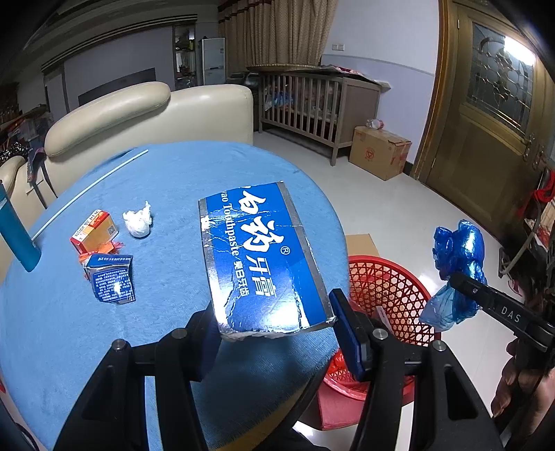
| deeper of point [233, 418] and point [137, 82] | point [137, 82] |
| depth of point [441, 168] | 1.57 m |
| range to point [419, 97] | 1.36 m |
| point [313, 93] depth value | 1.62 m |
